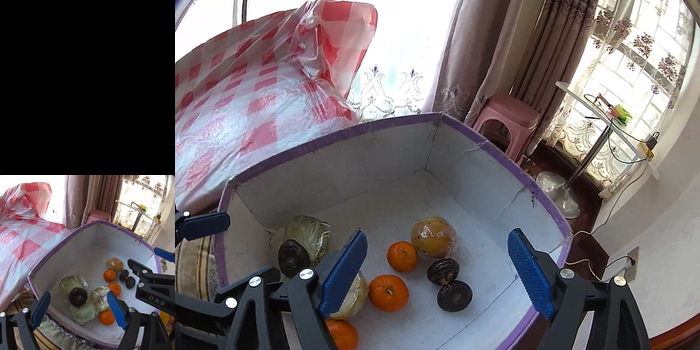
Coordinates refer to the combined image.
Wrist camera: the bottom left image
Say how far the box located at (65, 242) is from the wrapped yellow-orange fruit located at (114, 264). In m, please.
Approx. 0.163 meters
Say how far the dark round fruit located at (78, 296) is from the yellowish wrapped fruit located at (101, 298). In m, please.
Approx. 0.061 meters
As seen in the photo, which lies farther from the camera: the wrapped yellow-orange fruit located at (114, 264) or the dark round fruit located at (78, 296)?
The wrapped yellow-orange fruit
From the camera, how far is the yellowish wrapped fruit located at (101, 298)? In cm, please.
Approx. 20.0 centimeters
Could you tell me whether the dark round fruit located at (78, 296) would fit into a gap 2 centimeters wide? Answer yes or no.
No
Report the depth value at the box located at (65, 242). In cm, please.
Approx. 19.3 centimeters
